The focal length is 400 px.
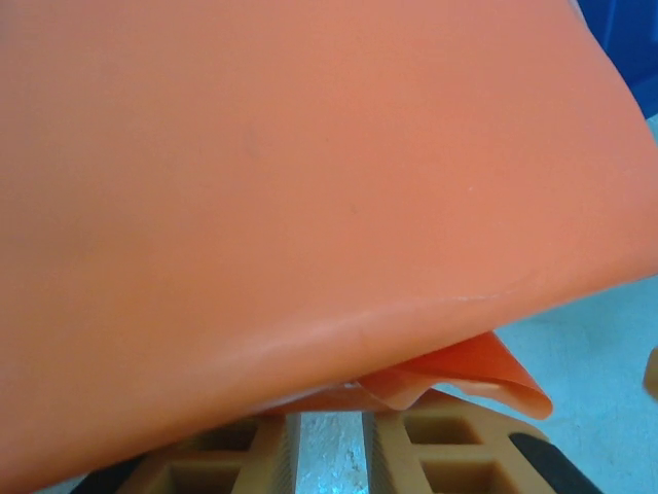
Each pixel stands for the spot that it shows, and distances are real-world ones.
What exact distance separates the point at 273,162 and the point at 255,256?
1.6 centimetres

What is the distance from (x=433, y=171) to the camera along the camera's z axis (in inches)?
2.80

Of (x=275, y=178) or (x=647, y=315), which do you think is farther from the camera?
(x=647, y=315)

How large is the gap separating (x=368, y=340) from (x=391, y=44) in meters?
0.055

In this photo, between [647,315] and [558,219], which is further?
[647,315]

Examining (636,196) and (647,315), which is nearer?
(636,196)

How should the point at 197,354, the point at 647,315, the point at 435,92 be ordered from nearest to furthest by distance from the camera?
the point at 197,354 < the point at 435,92 < the point at 647,315

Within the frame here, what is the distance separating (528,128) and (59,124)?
8.4cm

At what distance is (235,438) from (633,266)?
83mm

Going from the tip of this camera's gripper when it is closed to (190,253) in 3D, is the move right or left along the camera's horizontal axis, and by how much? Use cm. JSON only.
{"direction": "left", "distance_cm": 2.1}

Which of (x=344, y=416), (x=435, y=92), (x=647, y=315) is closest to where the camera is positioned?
(x=435, y=92)

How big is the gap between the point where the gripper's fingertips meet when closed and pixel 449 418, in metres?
0.032

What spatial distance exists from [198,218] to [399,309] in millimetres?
34

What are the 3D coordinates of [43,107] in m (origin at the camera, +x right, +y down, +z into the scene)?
(-0.043, -0.021, 0.061)

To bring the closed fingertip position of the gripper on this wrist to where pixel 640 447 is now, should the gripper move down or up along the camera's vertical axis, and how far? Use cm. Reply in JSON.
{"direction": "down", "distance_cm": 6.8}

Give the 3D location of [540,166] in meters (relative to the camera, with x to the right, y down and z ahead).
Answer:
(0.042, -0.015, 0.077)

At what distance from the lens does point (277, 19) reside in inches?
2.80

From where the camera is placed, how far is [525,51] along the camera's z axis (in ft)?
0.277

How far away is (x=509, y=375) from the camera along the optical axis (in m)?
0.071

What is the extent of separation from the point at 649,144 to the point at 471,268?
0.188 feet

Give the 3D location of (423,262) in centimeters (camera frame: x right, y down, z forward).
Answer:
(1.6, 0.3, 6.6)

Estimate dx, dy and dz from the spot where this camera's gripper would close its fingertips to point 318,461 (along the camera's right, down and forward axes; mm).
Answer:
(-3, 32, 27)

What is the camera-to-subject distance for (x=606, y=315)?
0.701ft

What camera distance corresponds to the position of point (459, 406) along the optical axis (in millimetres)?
72

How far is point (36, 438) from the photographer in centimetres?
5.0

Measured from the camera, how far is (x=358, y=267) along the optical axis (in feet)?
0.208

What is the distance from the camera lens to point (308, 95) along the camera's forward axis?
0.228 feet
